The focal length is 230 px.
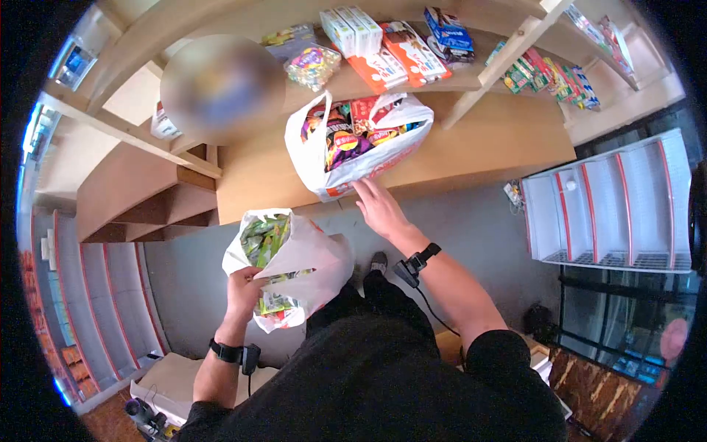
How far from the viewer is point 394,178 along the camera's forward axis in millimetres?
943

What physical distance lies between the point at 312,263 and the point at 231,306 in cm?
23.9

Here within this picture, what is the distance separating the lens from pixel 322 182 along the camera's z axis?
0.540 metres

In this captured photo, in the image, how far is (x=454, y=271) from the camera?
1.360ft

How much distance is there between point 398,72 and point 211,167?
732 millimetres

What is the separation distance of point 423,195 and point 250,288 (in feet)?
6.797

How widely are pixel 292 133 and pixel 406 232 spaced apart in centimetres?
35.8

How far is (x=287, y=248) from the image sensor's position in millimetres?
531

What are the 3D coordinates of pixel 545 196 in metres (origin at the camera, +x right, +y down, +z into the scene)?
(1.571, -0.199, 1.459)

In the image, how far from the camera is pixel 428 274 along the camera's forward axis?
450 millimetres

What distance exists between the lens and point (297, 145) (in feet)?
1.678

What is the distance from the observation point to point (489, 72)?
44.6 cm

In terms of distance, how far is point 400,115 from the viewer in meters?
0.481

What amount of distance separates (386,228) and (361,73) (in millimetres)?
381

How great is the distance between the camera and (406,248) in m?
0.478

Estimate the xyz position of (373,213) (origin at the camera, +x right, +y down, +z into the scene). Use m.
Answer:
(0.024, -0.013, 0.486)

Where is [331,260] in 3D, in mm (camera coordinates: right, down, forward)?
(-82, 106, 587)
